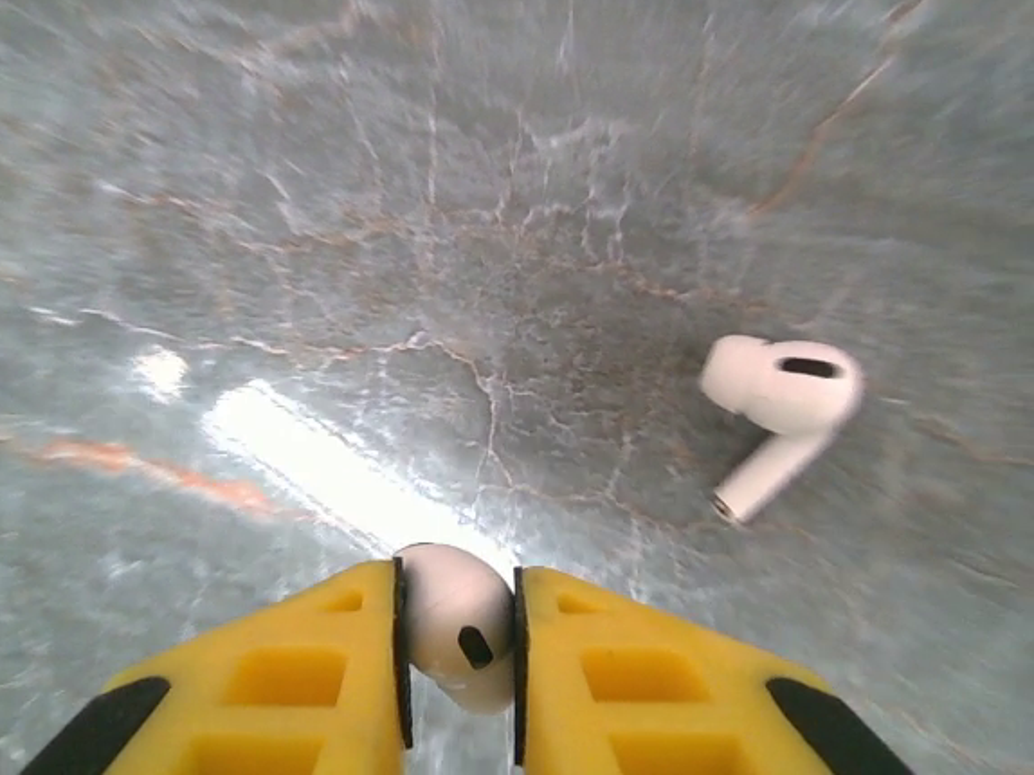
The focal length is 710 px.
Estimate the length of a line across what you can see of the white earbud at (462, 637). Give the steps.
Real size ≈ 2.2 cm
Edges: (450, 547), (472, 711)
Apparent size = √((472 - 450)² + (711 - 547)²) = 165 px
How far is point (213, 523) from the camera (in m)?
0.15
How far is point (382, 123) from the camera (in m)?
0.13
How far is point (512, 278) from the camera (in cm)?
12.5
